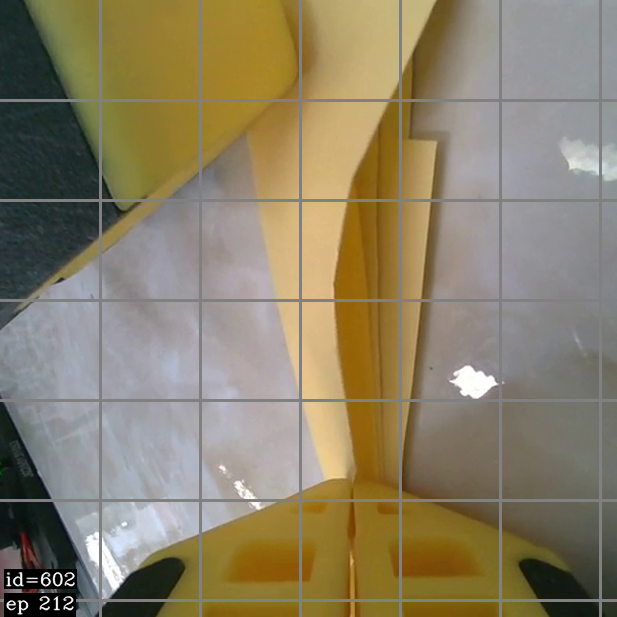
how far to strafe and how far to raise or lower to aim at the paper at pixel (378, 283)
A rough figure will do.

right by 0 centimeters, up by 4 centimeters

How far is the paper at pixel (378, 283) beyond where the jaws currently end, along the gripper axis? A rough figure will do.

1 centimeter

